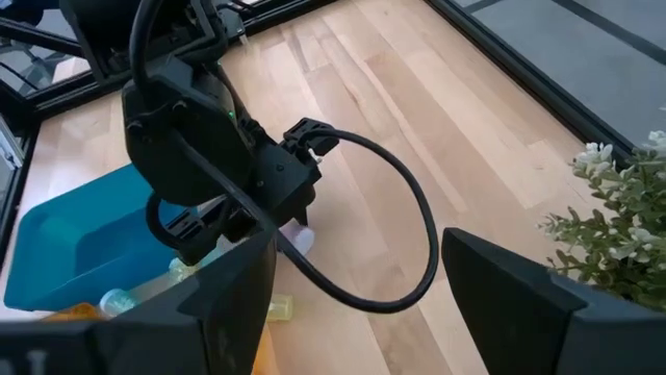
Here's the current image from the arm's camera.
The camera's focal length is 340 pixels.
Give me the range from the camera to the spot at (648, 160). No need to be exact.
7in
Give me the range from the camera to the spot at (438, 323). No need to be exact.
12in
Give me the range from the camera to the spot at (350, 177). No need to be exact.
16in
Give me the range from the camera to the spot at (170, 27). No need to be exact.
8in
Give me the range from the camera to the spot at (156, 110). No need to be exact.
7in
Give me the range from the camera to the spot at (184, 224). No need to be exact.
11in
